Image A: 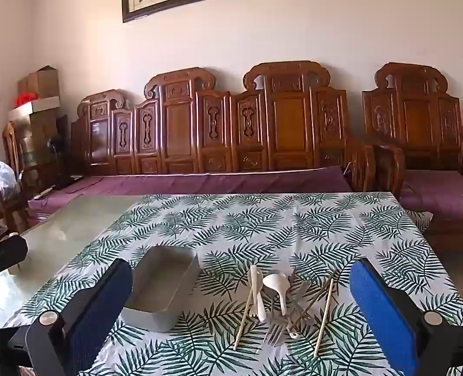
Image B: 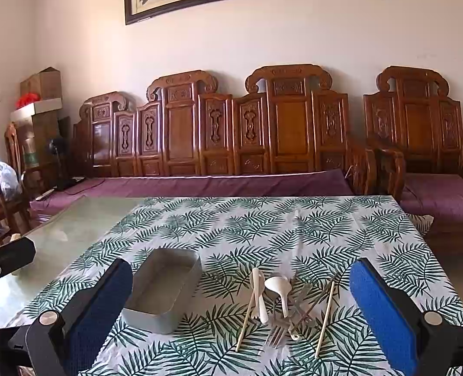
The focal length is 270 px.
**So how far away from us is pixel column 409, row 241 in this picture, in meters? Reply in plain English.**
Estimated at 0.58 m.

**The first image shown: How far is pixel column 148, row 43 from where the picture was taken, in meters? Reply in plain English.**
Around 1.63 m.

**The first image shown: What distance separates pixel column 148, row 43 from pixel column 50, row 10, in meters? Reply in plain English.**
Estimated: 1.36 m.

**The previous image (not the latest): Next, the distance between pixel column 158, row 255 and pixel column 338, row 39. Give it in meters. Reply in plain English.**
Straight line: 1.53 m.

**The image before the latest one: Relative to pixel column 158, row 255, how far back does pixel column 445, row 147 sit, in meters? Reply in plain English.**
Around 0.63 m deeper.

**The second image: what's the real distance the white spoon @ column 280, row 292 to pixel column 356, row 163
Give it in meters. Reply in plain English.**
~0.93 m

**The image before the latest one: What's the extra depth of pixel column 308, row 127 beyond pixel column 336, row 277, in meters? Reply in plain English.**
By about 0.98 m.

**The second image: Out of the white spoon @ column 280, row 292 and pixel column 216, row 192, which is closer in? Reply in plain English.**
The white spoon @ column 280, row 292 is nearer the lens.

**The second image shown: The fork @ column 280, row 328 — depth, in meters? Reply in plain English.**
0.42 m from the camera.

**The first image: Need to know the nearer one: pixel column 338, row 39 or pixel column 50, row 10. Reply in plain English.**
I'd say pixel column 338, row 39.

